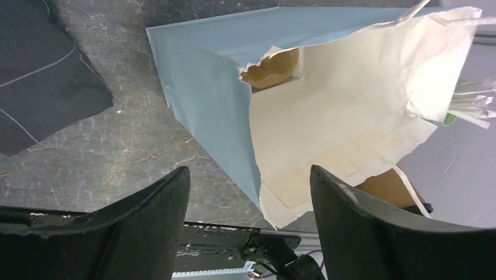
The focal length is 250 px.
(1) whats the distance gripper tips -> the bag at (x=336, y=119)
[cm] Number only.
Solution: 19.4
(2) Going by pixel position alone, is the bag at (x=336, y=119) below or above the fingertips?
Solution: above
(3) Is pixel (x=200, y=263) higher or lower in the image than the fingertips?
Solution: lower
